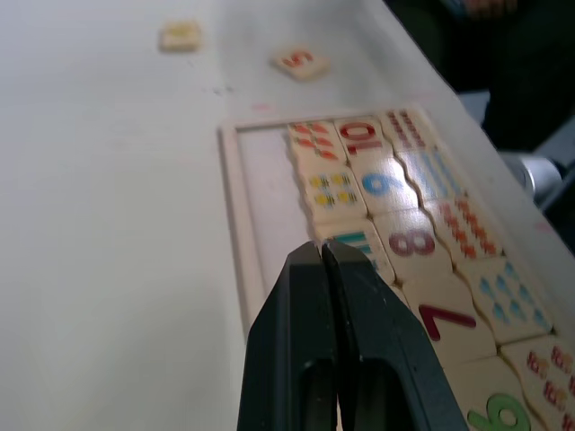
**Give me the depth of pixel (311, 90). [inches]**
9.5 in

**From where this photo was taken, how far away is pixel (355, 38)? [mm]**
287 mm

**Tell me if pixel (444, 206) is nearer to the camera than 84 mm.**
no

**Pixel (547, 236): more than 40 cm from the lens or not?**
no

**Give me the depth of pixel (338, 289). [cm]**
7.3 cm

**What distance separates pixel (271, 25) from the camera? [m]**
0.293 m

